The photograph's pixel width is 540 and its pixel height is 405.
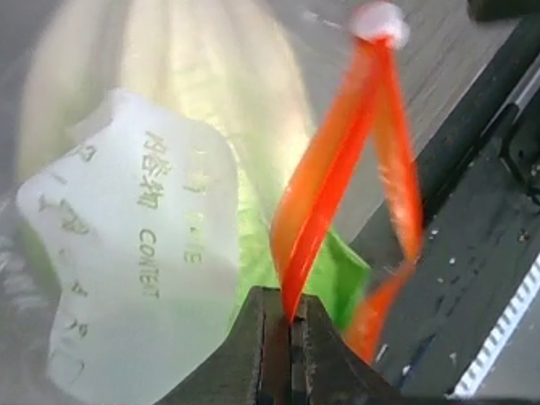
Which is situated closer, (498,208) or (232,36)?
(232,36)

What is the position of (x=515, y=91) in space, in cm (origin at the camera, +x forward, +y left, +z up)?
(49.2, -19.3, 8.7)

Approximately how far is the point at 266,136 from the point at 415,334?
12.53 inches

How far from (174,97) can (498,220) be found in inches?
15.08

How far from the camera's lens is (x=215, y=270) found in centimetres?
15.0

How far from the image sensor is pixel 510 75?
49.3 cm

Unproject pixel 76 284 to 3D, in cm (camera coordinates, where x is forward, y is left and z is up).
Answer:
(15.4, 4.6, -2.0)

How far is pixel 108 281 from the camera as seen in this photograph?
152mm

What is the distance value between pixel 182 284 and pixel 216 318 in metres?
0.011

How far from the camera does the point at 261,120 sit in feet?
0.541

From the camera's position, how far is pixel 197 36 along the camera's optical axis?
0.166 meters

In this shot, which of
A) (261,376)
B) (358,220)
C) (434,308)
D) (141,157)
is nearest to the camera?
(261,376)

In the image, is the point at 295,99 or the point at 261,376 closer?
the point at 261,376

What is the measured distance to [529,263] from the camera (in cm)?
50.2

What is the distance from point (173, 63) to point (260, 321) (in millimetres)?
75

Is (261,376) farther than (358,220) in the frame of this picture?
No

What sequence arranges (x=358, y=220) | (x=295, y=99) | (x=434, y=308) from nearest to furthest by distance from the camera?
(x=295, y=99) < (x=358, y=220) < (x=434, y=308)

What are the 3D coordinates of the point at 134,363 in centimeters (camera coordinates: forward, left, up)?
(15.5, 3.3, -4.0)

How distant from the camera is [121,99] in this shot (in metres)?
0.145

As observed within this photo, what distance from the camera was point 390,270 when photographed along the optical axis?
43.1cm

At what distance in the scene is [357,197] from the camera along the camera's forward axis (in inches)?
16.41

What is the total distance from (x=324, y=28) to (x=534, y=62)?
0.205 metres
